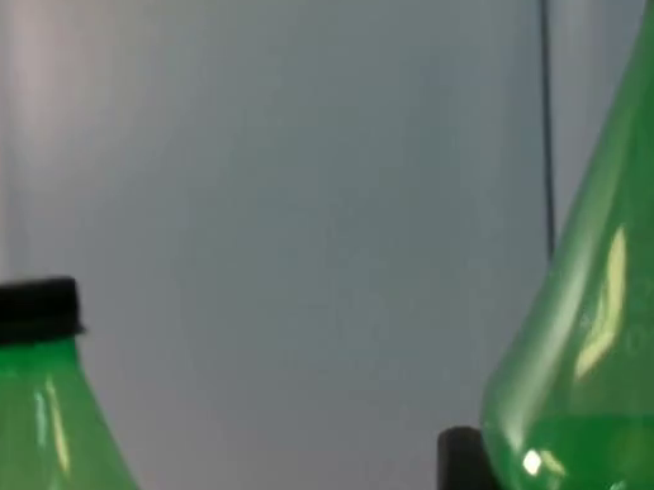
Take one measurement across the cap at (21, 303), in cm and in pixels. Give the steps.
Actual size: about 1.8 cm
Edges: (19, 281), (27, 344)
Apparent size = sqrt((27 - 19)^2 + (344 - 281)^2) = 64 px
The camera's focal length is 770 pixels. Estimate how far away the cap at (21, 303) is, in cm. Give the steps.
Distance from the camera = focal length * actual size / apparent size = 770 * 1.8 / 64 = 21.7 cm
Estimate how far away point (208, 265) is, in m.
0.41
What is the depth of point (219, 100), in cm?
40.5
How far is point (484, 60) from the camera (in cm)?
36.7
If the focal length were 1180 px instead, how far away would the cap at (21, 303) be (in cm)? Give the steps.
Distance from the camera = focal length * actual size / apparent size = 1180 * 1.8 / 64 = 33.2 cm
